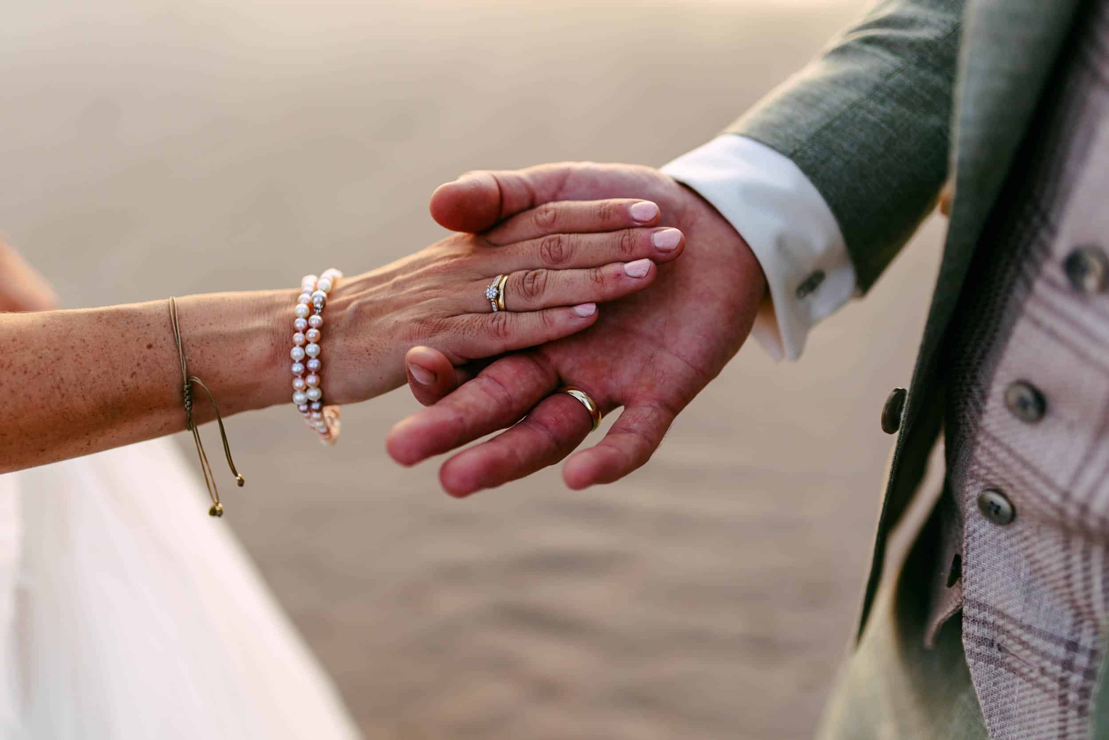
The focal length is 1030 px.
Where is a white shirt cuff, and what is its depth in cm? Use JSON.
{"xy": [775, 234], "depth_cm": 46.0}
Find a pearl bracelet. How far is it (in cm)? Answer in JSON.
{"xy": [312, 356], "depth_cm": 45.1}
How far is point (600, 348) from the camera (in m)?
0.446
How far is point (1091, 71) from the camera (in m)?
0.290
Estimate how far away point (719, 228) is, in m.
0.472
